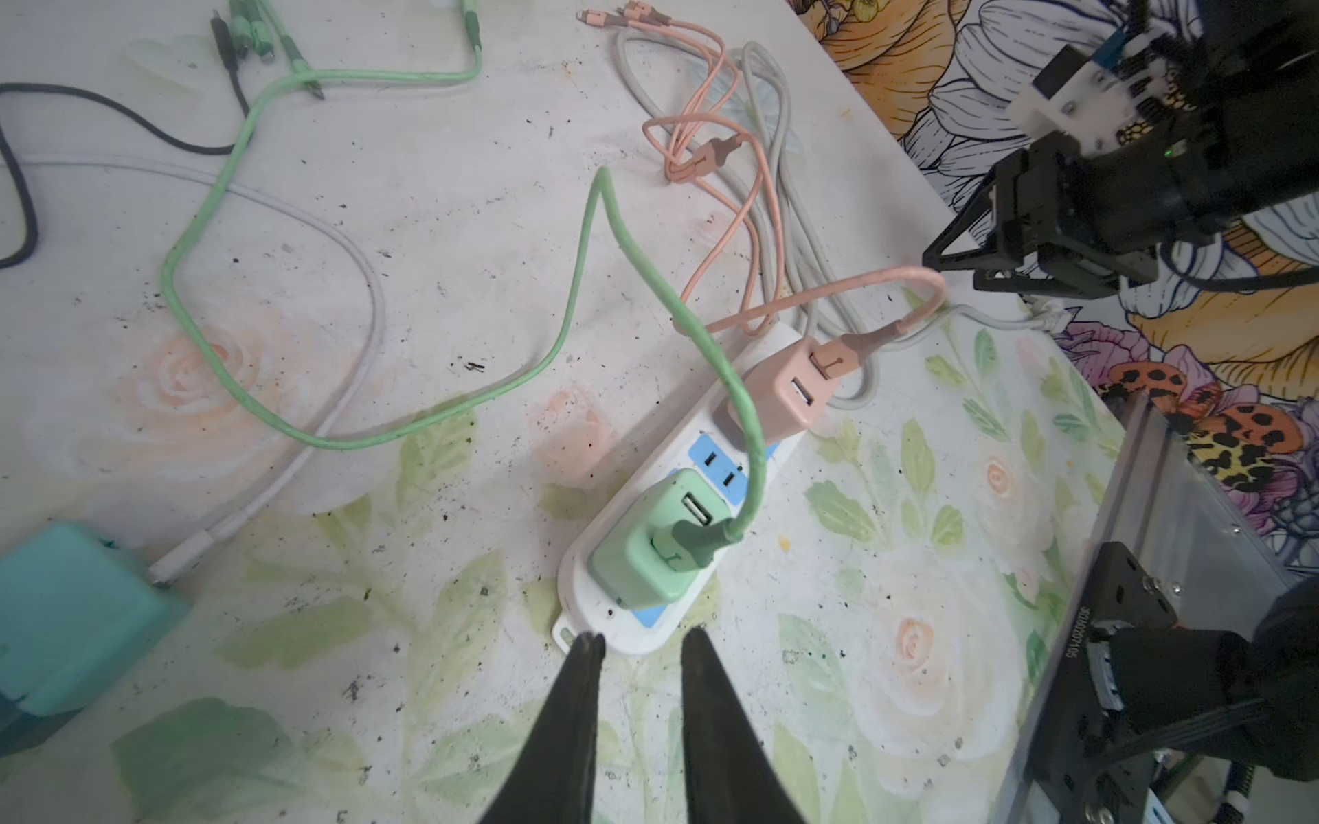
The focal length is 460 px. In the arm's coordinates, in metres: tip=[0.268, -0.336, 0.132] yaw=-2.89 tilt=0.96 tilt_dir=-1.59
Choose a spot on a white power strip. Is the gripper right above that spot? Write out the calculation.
White power strip: pixel (634, 633)
Where the gripper would land: (539, 649)
Offset right in the picture ≈ 0.032 m
Offset up in the picture ≈ 0.005 m
Picture right, in the arm's axes = (cos(yaw), sin(yaw)) = (cos(-2.89), sin(-2.89)) = (-0.969, -0.249)
Picture up, in the arm's axes = (-sin(yaw), cos(yaw)) = (0.249, -0.969)
Move = offset right × picture right + offset up × picture up = 0.032 × (-0.969, -0.249) + 0.005 × (0.249, -0.969) = (-0.030, -0.013) m
New position = tip + move = (0.268, -0.336) + (-0.030, -0.013) = (0.238, -0.349) m
Distance to move = √((-0.030)² + (-0.013)²) = 0.033 m
Lined up (within 0.02 m)? 0.033 ≥ 0.02, so no
